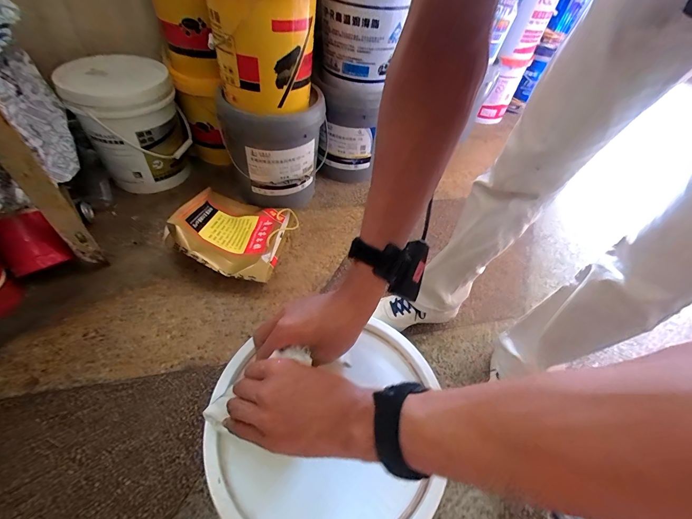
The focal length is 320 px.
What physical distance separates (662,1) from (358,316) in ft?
1.612

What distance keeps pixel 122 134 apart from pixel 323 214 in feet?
1.964

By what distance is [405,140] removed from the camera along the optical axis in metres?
0.295

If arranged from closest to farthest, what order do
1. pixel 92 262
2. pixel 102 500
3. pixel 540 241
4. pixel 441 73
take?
pixel 441 73, pixel 102 500, pixel 92 262, pixel 540 241

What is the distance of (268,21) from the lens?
0.659 m

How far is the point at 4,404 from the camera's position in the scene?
623mm

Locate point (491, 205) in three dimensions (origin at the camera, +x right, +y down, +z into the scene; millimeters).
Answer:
(257, -95, 558)

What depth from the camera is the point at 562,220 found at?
3.655ft

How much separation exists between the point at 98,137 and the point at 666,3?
3.750 ft

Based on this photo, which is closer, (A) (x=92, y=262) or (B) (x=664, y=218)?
(B) (x=664, y=218)

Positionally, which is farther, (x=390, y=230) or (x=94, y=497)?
(x=94, y=497)

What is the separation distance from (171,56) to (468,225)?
94.3 cm

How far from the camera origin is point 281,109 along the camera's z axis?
0.803m

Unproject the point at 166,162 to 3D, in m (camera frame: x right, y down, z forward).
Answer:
(-0.571, -0.309, 1.005)

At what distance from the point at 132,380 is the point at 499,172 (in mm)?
836

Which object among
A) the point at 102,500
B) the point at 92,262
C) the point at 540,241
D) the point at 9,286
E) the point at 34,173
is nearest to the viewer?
the point at 102,500

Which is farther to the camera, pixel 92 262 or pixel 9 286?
pixel 92 262

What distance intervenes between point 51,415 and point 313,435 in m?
0.670

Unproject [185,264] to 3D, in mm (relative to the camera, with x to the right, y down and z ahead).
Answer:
(-435, 14, 857)

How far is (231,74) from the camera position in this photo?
744 mm

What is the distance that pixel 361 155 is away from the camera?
3.610 feet

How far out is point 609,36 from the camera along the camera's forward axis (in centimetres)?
39.7

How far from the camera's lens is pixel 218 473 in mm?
325
